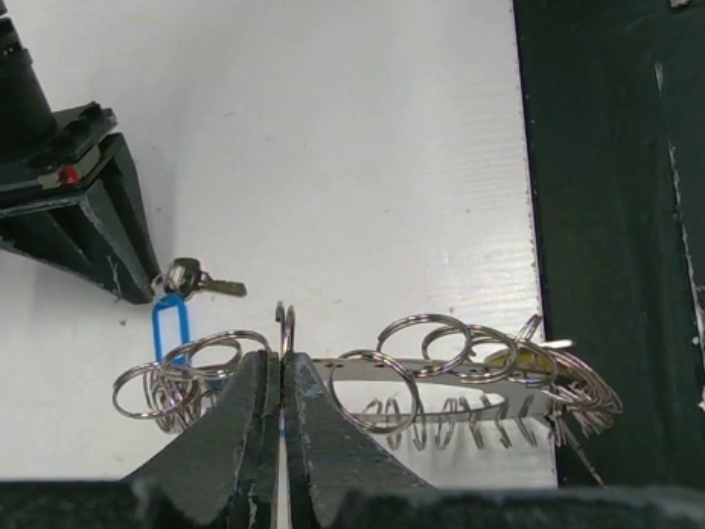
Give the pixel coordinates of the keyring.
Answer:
(442, 369)

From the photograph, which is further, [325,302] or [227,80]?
[227,80]

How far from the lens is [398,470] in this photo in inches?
3.19

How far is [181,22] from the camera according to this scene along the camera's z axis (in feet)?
1.439

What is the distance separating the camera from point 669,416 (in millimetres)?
289

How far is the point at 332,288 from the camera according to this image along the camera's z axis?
0.351 metres

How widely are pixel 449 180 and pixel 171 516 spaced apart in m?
0.322

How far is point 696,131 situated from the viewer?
321 mm

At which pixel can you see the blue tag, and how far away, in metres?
(166,323), 0.373 metres

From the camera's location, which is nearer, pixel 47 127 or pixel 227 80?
pixel 47 127

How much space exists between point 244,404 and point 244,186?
11.54 inches

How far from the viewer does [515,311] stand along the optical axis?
32.0cm

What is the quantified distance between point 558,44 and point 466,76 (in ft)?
0.156

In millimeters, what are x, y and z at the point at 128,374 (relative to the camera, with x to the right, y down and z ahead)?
(-128, 62, 365)

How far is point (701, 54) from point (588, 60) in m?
0.049

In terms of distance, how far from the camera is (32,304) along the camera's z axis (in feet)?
1.336

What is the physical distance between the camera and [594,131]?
33.5 cm

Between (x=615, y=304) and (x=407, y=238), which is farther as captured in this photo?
(x=407, y=238)

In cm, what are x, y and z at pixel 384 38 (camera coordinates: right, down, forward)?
(1.7, -12.9, 38.7)
